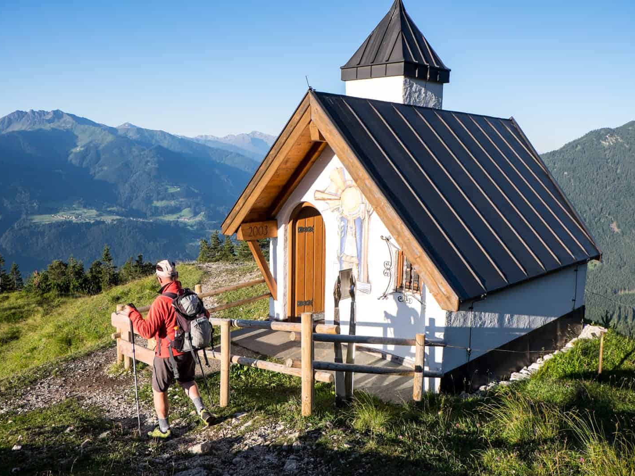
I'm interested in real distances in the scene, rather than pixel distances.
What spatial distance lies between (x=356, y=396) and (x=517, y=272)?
142 inches

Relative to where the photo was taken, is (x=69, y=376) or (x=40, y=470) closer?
(x=40, y=470)

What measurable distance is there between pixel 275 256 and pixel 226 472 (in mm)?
6356

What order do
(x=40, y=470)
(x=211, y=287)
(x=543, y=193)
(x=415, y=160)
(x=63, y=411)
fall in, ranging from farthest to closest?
(x=211, y=287)
(x=543, y=193)
(x=415, y=160)
(x=63, y=411)
(x=40, y=470)

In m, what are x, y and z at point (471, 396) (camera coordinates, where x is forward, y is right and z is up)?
(8.69, 2.47, -2.55)

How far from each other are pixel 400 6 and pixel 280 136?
27.9ft

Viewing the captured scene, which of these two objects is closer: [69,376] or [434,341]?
[434,341]

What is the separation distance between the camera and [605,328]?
45.2ft

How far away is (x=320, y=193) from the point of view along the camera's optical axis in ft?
33.9

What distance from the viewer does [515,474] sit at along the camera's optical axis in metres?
5.19

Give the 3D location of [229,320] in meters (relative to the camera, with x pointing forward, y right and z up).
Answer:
(7.68, -1.26, -1.17)

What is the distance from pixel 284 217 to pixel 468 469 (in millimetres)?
6775

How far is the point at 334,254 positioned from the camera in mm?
10142

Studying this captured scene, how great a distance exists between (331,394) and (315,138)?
4201mm

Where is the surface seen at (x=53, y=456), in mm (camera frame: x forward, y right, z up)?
(6202, -3031, -2513)

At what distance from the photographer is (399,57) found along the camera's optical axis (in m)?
14.0

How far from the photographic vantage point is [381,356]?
9871 mm

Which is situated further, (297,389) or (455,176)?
(455,176)

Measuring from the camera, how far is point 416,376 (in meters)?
7.41

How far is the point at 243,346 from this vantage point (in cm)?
1078

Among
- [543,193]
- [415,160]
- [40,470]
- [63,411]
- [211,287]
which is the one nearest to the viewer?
[40,470]

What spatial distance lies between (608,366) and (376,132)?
7118mm

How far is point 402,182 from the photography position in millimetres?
8918
